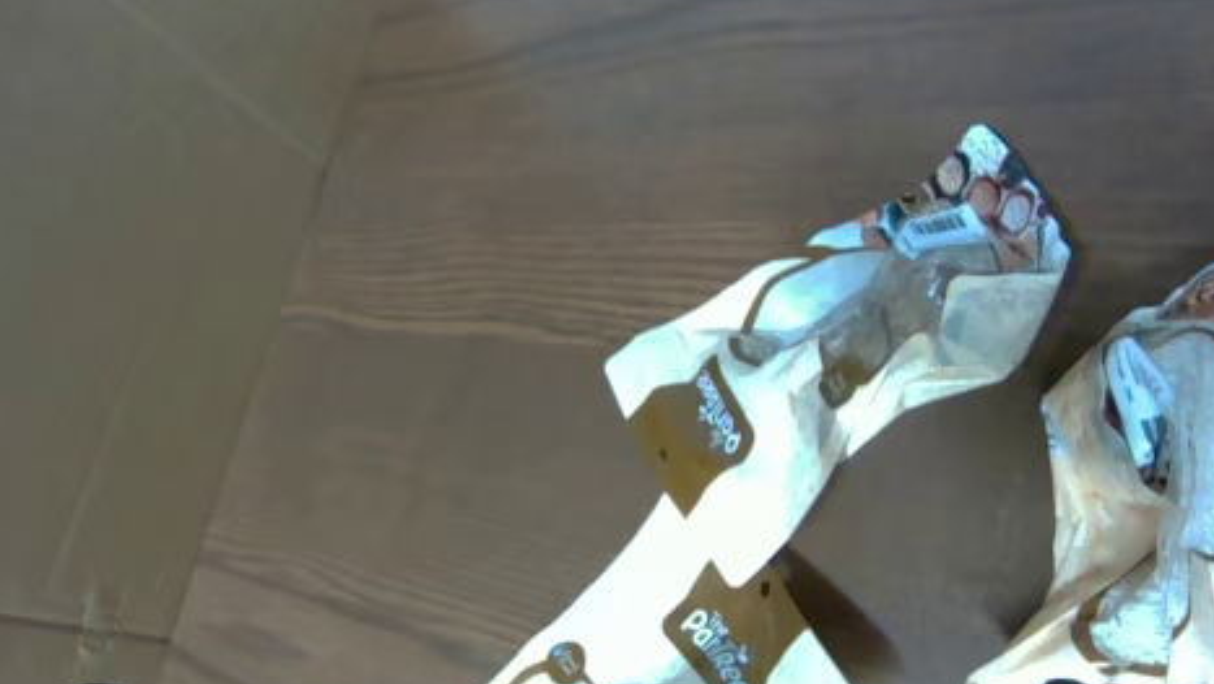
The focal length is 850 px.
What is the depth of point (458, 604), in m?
0.494
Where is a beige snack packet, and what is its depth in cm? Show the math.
Pixel: (879, 323)
Endpoints: (661, 477), (1060, 227)
Apparent size = sqrt((1060 - 661)^2 + (477 - 227)^2) = 471 px
Physical size ≈ 20.8 cm
Distance = focal length * physical size / apparent size = 850 * 20.8 / 471 = 37.5 cm
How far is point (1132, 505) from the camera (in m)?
0.318
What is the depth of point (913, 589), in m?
0.377
